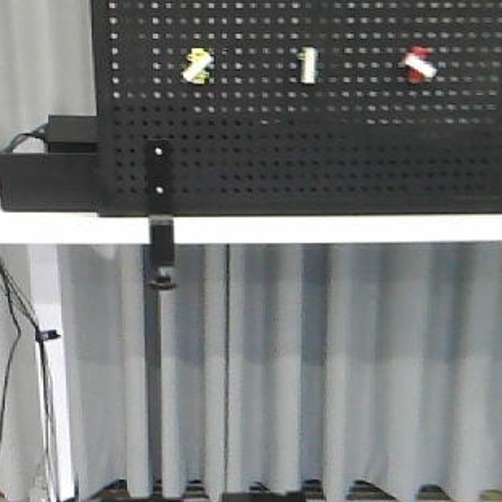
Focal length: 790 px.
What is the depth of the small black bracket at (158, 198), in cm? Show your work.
True size ≈ 17.6 cm
Opposite edges: (157, 140), (162, 288)
Apparent size = √((162 - 157)² + (288 - 140)²) = 148 px
Distance = focal length · true size / apparent size = 790 · 17.6 / 148 = 93.9 cm
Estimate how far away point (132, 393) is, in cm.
178.2
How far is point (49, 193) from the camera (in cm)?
99.6
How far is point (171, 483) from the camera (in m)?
1.850
